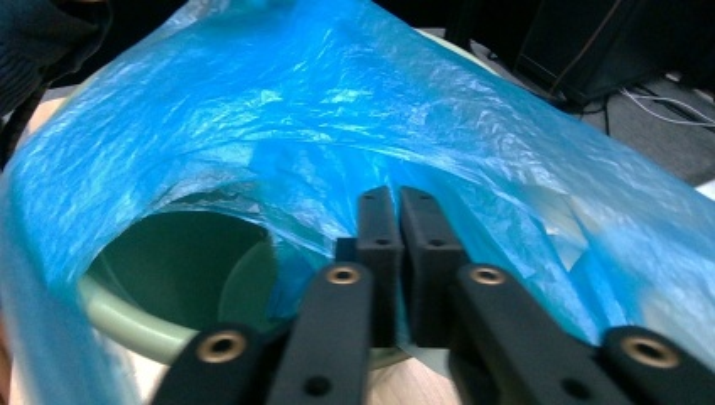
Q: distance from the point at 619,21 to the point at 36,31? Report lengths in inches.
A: Roughly 61.2 in.
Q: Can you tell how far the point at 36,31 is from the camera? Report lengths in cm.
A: Roughly 23.3 cm.
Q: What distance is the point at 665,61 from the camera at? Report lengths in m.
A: I'd say 1.629 m.
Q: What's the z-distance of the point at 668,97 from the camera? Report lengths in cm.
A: It's 165.8 cm away.
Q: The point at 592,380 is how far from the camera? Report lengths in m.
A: Looks like 0.046 m.
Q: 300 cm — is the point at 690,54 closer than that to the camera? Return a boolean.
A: True
